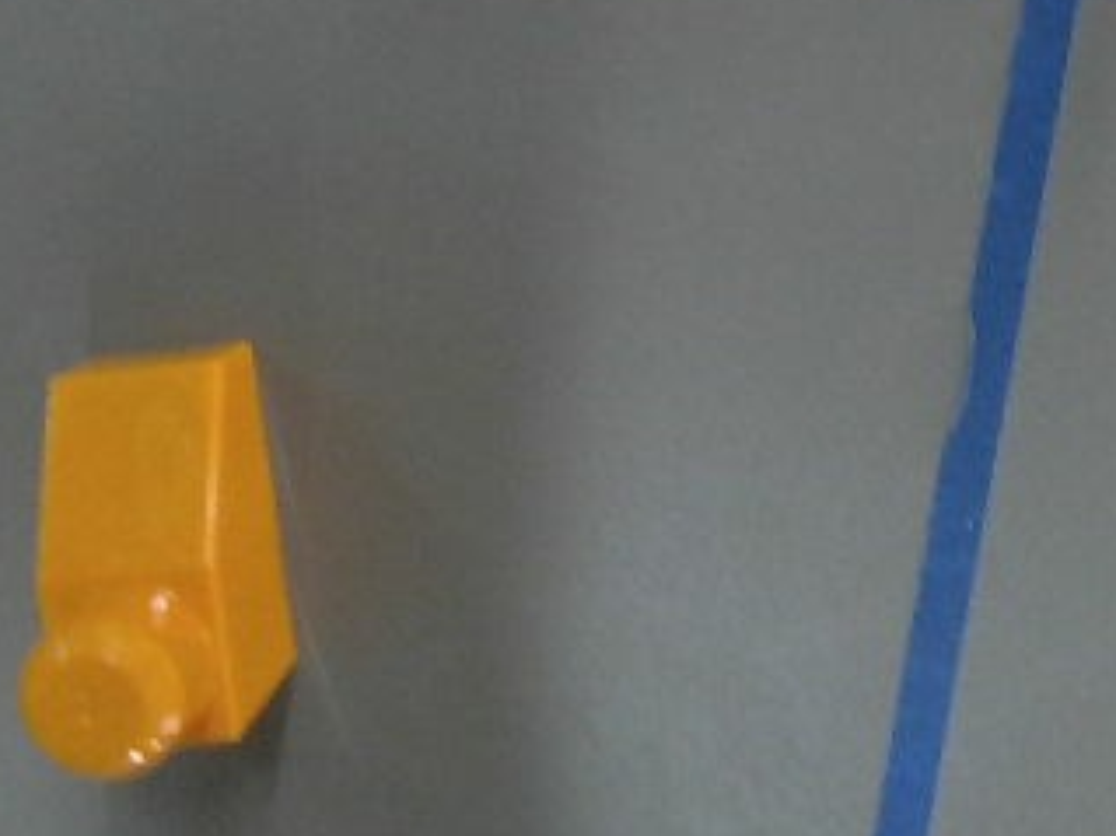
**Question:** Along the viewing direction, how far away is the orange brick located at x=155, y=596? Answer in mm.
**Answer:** about 266 millimetres

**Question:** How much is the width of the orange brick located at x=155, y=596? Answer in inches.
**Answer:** about 1.7 inches

